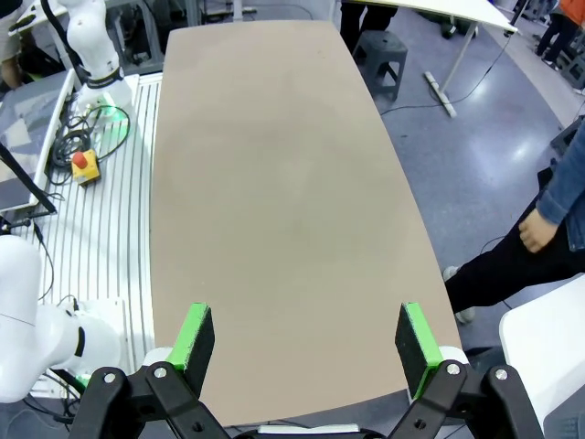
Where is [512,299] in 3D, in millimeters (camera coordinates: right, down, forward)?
(1279, 422, 1627)

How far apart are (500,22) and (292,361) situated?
205.1 cm

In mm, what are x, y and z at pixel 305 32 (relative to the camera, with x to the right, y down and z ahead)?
(39, -681, 1021)

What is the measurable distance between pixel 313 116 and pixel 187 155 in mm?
338

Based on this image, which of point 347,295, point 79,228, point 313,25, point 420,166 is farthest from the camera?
point 420,166

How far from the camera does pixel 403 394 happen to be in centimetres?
138.2

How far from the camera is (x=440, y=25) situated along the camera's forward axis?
288.9 cm

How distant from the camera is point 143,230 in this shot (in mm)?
803

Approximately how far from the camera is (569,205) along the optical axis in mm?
558

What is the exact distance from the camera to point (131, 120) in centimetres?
96.1

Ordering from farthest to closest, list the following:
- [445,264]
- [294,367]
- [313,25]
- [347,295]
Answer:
[445,264] → [313,25] → [347,295] → [294,367]

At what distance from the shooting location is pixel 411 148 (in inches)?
79.23

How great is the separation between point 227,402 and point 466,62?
3.312m

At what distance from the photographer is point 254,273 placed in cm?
64.1

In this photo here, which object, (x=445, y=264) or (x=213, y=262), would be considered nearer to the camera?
(x=213, y=262)

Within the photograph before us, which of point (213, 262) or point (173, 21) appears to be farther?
point (173, 21)

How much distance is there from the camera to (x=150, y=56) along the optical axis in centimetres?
196.7

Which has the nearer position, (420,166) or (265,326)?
(265,326)

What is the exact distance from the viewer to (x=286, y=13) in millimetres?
2507

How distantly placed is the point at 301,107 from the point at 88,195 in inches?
25.85

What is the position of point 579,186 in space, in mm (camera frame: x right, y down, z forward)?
(611, -89, 517)

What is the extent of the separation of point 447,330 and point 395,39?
1.973m

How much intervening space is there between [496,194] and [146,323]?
2.146 m
